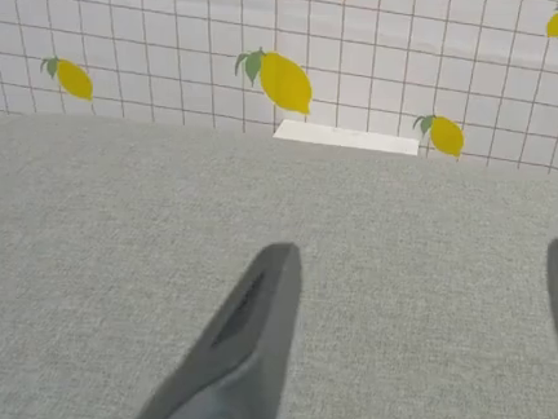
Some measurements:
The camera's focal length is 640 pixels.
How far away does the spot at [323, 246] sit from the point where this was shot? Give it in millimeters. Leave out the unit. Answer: 346
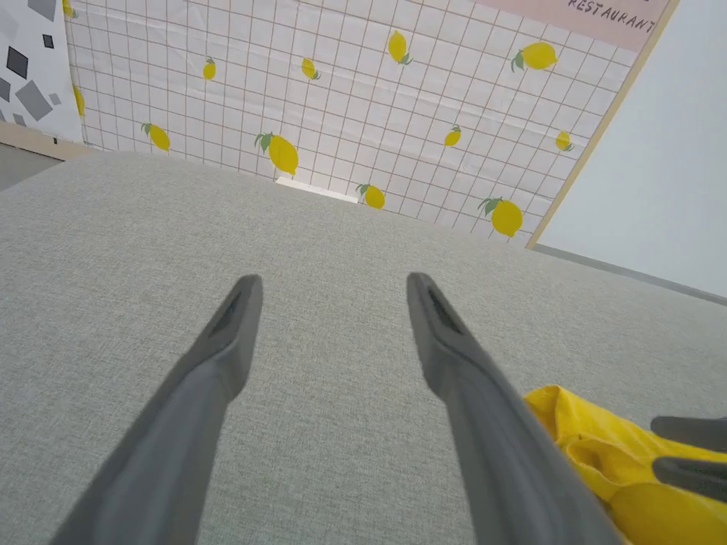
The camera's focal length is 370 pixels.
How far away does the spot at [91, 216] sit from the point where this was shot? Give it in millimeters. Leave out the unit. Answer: 294
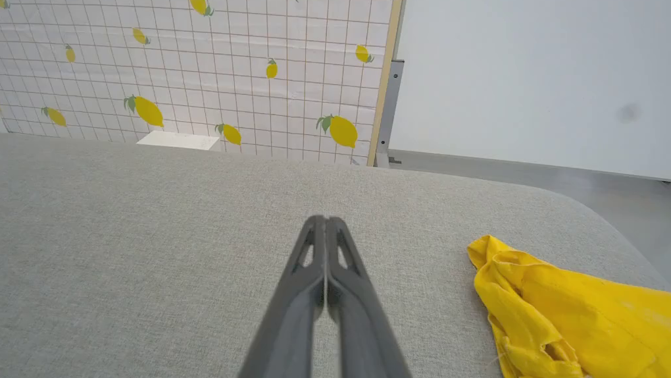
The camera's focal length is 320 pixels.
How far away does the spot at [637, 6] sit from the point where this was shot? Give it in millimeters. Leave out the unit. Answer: 859
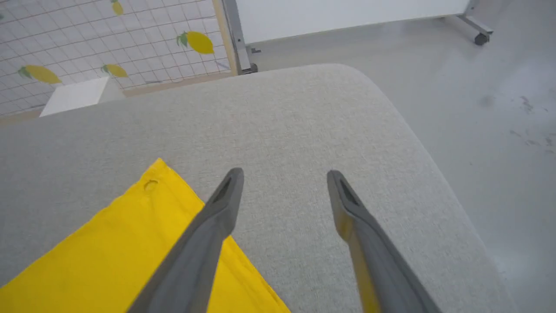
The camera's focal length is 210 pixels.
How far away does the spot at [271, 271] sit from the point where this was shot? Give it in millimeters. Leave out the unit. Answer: 213
